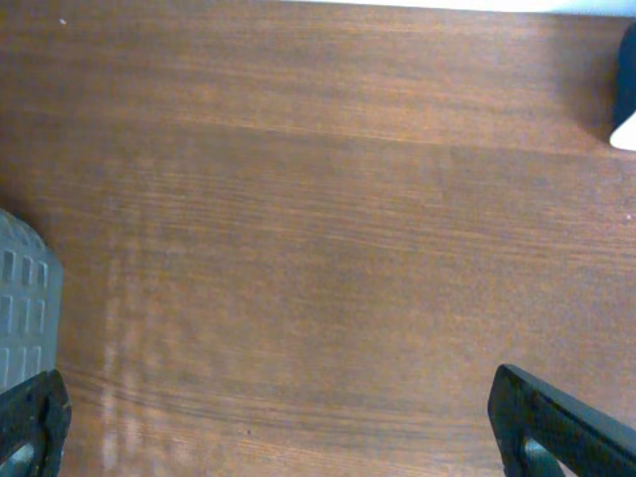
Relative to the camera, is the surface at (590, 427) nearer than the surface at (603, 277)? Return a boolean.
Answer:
True
